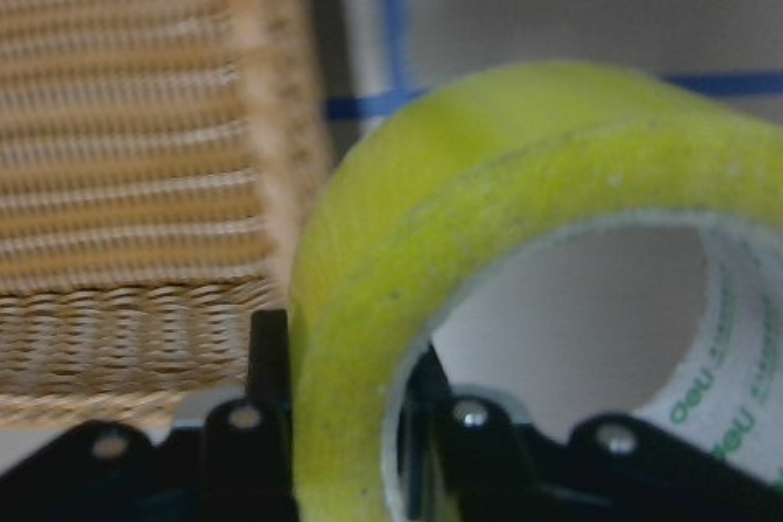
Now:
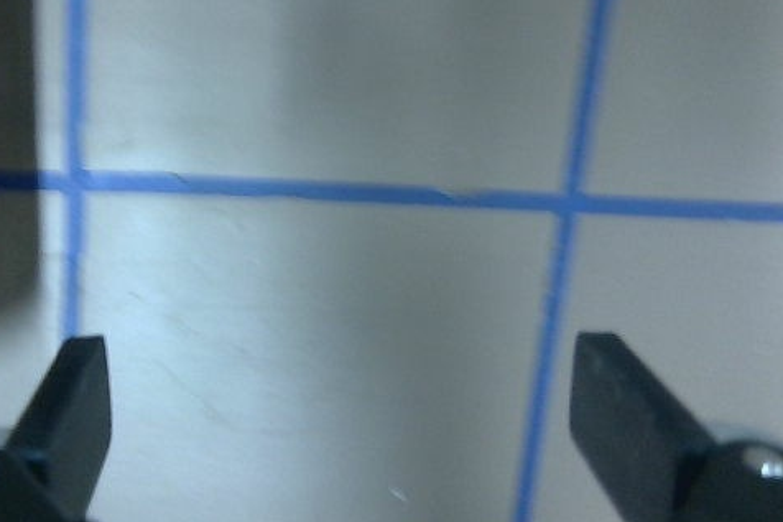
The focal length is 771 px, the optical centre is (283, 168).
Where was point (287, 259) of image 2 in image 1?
hidden
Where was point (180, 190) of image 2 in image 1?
hidden
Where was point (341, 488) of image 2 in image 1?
hidden
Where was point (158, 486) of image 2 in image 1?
hidden
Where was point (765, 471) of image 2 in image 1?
on the gripper
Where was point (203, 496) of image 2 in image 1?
hidden
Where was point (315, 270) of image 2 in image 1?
hidden
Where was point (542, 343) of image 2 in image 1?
out of view
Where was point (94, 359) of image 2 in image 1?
on the gripper
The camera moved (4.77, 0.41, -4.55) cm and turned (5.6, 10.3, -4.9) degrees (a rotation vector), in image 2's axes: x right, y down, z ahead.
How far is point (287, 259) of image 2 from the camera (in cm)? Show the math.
In image 1: hidden, so can't triangulate
Depth by eye: about 37.2 cm
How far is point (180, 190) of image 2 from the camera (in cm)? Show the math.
In image 1: hidden, so can't triangulate
Depth by eye: about 36.6 cm
